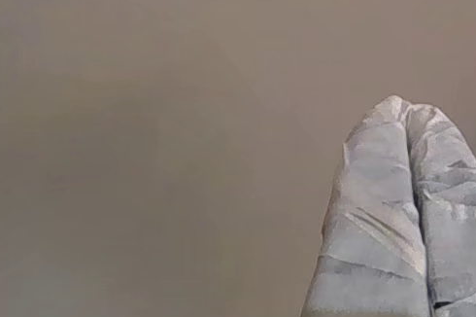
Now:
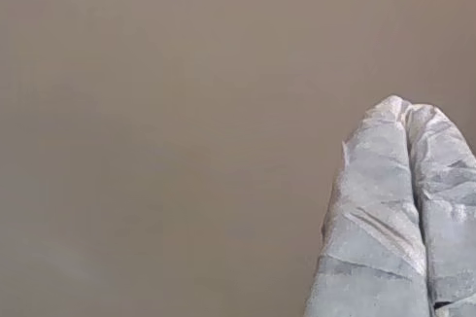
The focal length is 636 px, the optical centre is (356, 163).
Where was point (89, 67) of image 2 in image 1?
[49, 197]
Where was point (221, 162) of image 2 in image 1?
[213, 271]
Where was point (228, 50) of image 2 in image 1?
[219, 154]
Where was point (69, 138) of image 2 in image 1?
[27, 276]
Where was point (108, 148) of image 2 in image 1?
[76, 278]
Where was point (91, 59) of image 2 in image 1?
[51, 188]
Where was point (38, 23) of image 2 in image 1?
out of view
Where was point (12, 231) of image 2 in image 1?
out of view
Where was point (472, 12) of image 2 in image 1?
out of view
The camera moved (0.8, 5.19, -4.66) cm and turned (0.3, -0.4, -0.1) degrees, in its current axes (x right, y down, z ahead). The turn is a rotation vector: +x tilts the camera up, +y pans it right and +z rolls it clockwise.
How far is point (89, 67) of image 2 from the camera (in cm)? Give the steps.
In image 1: (49, 197)
Lens distortion: small
With the camera's turn undone = (49, 197) rotated by (-0.3, 0.4, 0.1) degrees = (54, 200)
Disparity in y = 200 - 67 = 133 px
Pixels from centre = 200 - 163 = 37 px
Depth = (focal length * move down - pixels from centre * move ahead) / disparity = (636 * 5.19 - 37 * (-4.66)) / 133 = (3300.84 - (-172.42)) / 133 = 3473.26 / 133 = 26.1 cm
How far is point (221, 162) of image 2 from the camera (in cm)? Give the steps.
In image 1: (213, 271)
Lens distortion: small
With the camera's turn undone = (213, 271) rotated by (-0.3, 0.4, 0.1) degrees = (217, 274)
Disparity in y = 274 - 162 = 112 px
Pixels from centre = 274 - 163 = 111 px
Depth = (focal length * move down - pixels from centre * move ahead) / disparity = (636 * 5.19 - 111 * (-4.66)) / 112 = (3300.84 - (-517.26)) / 112 = 3818.1 / 112 = 34.1 cm
